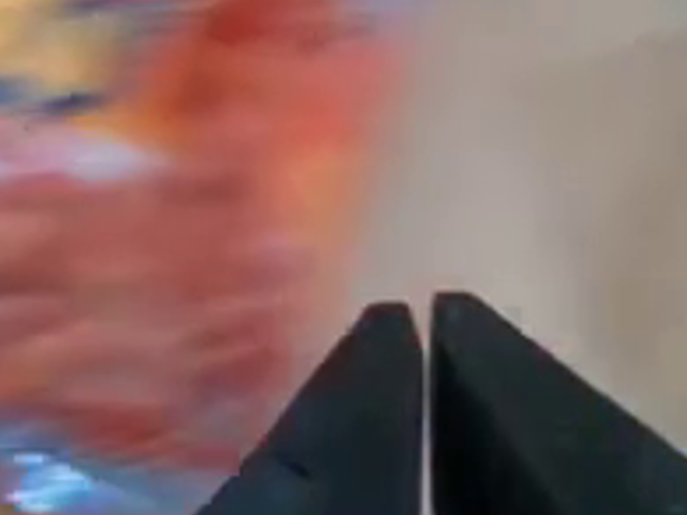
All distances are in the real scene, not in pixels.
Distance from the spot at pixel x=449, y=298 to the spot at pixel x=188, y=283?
7.4 cm
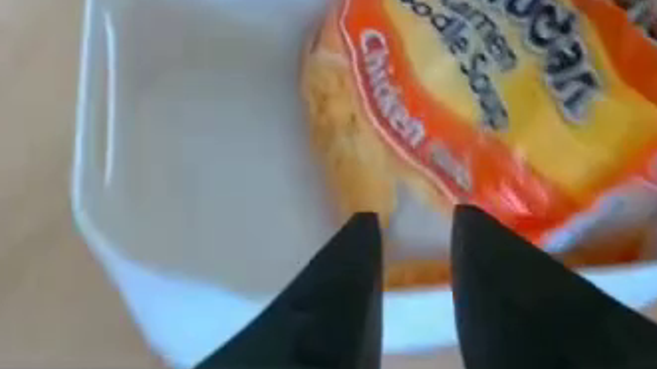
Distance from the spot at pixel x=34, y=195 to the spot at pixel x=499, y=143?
15.5 cm
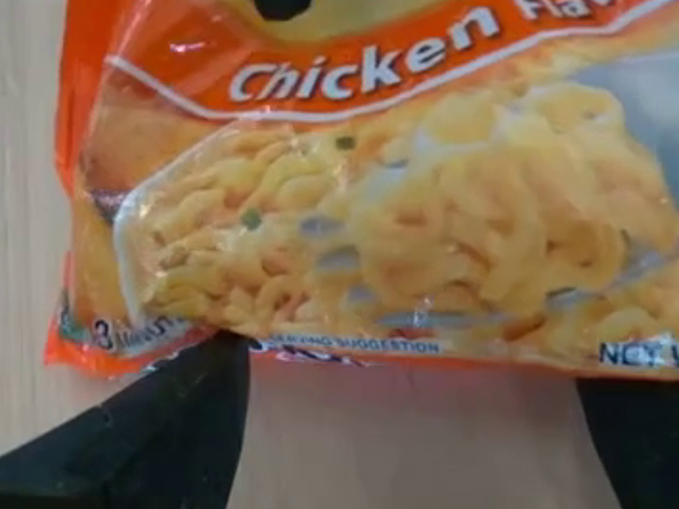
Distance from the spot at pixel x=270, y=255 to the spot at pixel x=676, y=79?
6.1 cm
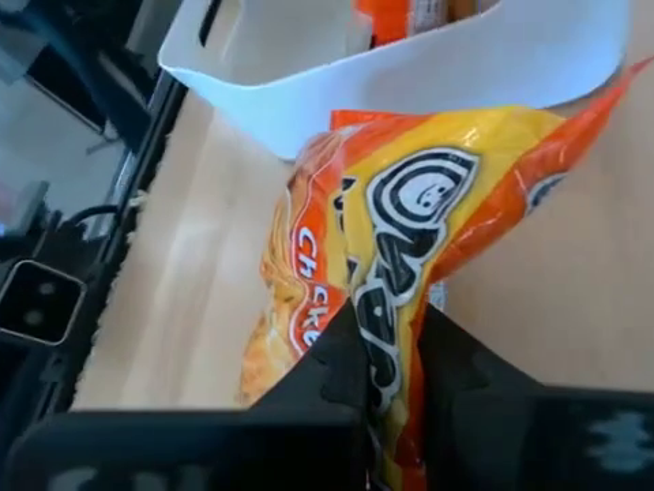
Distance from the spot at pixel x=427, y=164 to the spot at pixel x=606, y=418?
5.7 cm
